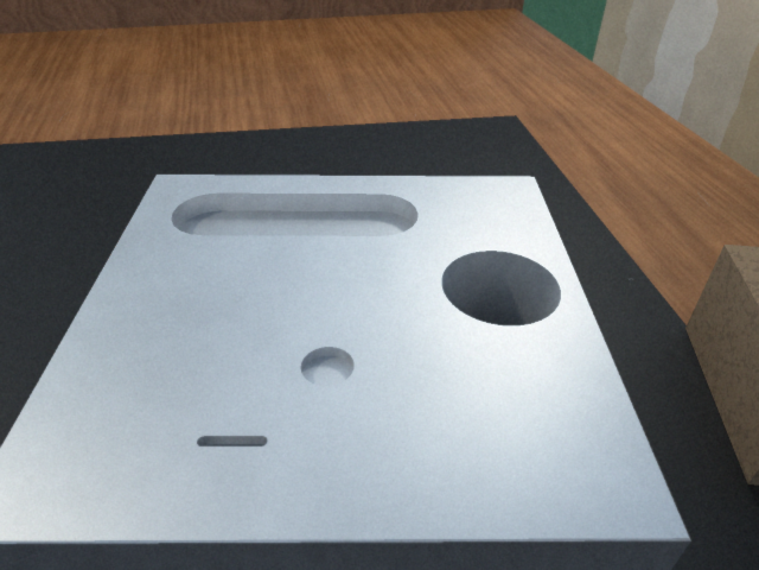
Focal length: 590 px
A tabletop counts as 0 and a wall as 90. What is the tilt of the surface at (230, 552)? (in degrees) 90
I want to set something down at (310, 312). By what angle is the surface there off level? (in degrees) 0
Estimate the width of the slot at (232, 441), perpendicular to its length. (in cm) 0.4
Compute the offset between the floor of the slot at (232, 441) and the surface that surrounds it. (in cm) 0.4
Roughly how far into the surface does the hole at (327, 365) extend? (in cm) 0.5
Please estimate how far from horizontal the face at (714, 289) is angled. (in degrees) 90
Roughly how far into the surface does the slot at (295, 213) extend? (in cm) 1.1
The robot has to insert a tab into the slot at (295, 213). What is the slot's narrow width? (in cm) 3.9
